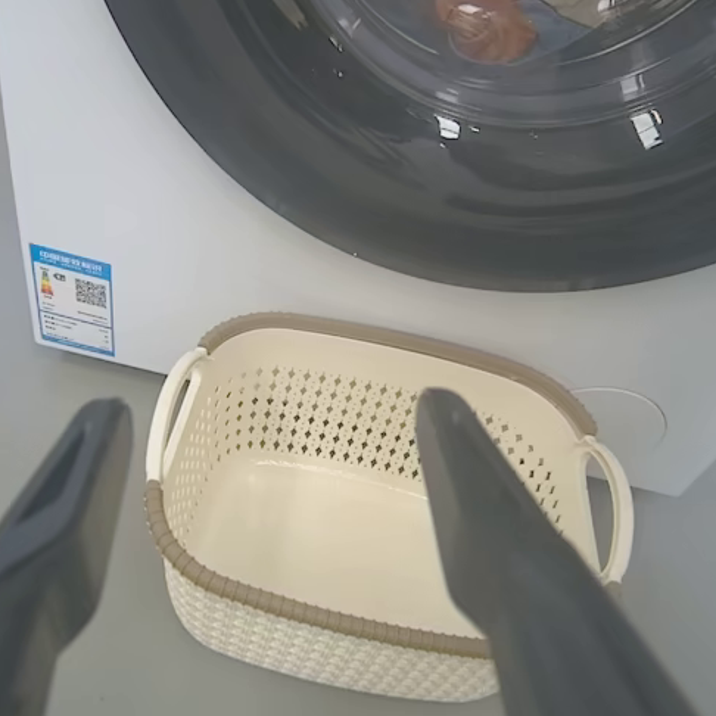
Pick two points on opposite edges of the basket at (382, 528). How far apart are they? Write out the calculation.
Real size ≈ 22.6 cm
Endpoints: (350, 689), (420, 338)
Size in pixels = √((420 - 350)² + (689 - 338)²) = 358 px
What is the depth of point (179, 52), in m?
0.370
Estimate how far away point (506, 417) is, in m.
0.516
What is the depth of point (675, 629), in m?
0.516
